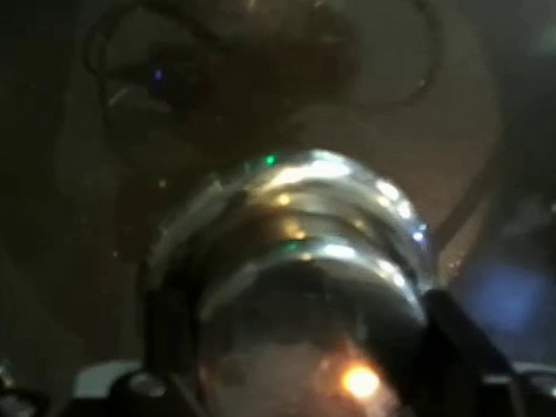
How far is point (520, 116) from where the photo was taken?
0.714 feet

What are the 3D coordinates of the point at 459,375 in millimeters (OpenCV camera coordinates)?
(29, 27, 145)

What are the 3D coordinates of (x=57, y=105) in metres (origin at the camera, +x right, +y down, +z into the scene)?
(-0.052, -0.024, 0.198)

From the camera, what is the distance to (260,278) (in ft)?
0.53

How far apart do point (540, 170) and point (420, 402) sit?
82 millimetres

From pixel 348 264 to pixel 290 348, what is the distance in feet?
0.06

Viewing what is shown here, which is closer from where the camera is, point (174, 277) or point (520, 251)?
point (174, 277)

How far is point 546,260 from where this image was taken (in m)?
0.23

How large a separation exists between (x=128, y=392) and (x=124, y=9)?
0.10 metres

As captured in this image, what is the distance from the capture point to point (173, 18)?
0.20 meters

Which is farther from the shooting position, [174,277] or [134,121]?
[134,121]

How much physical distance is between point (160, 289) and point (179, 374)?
3.1 centimetres

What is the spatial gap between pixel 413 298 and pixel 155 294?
48 mm

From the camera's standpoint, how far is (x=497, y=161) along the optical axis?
0.22 metres

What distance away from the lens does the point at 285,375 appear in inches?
6.43

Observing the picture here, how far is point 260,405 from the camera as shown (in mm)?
164

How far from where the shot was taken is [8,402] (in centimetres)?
11.1

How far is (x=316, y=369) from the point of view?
0.536 ft

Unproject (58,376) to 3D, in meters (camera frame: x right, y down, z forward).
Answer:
(-0.057, 0.044, 0.216)

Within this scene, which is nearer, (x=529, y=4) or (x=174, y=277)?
(x=174, y=277)
